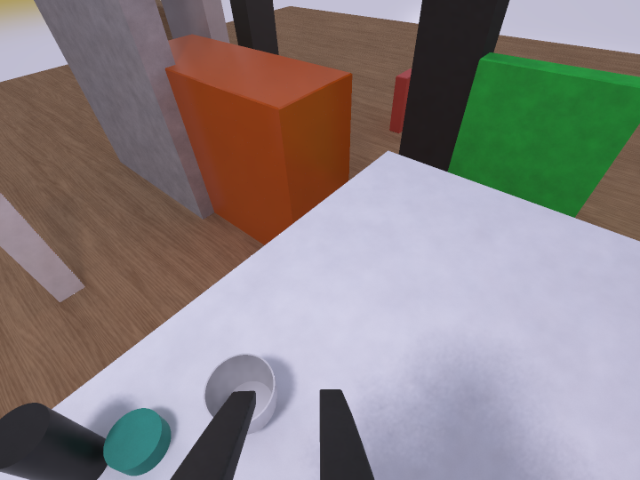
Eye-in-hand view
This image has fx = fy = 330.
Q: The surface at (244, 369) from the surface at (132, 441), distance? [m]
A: 0.10
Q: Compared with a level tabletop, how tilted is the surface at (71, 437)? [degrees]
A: 90
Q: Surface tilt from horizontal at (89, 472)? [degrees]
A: 90
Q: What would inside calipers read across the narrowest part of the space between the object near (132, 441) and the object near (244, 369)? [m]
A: 0.04
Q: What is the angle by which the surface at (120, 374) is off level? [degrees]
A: 0
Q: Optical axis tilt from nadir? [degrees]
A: 45
